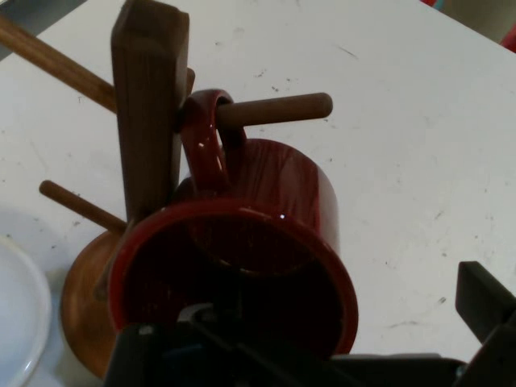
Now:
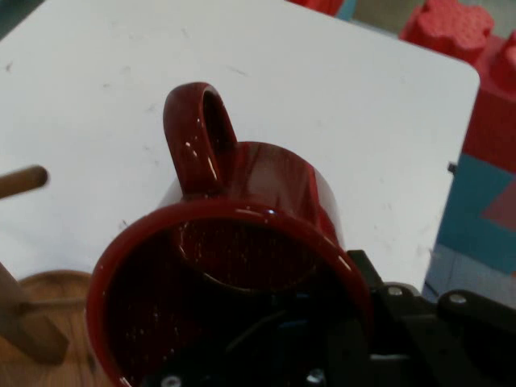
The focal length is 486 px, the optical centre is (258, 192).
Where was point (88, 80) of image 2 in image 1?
[202, 36]
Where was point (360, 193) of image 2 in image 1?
[463, 198]
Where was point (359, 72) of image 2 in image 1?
[471, 78]
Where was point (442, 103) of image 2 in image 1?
out of view
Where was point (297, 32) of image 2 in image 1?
[410, 26]
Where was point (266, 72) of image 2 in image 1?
[377, 60]
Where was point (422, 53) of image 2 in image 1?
out of view
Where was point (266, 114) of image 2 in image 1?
[374, 102]
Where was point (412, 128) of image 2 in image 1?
out of view
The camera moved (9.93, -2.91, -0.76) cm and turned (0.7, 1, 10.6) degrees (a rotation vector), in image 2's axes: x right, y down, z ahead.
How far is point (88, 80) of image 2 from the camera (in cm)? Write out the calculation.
Same point in image 1: (202, 36)
Lens distortion: small
Without the rotation = (202, 36) rotated by (-0.7, -1, -10.6) degrees = (166, 56)
Shift in x = 166 - 88 = 78 px
Pixels from centre = 166 - 258 = -92 px
Depth = (focal length × move right - pixels from centre × move ahead) / shift = (486 × 9.93 - (-92) × (-0.76)) / 78 = (4825.98 - 69.92) / 78 = 4756.06 / 78 = 61.0 cm
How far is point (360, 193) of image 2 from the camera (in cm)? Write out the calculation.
Same point in image 1: (463, 198)
Lens distortion: small
Without the rotation = (463, 198) rotated by (-0.7, -1, -10.6) degrees = (451, 167)
Shift in x = 451 - 360 = 91 px
Pixels from centre = 451 - 258 = 193 px
Depth = (focal length × move right - pixels from centre × move ahead) / shift = (486 × 9.93 - 193 × (-0.76)) / 91 = (4825.98 - (-146.68)) / 91 = 4972.66 / 91 = 54.6 cm
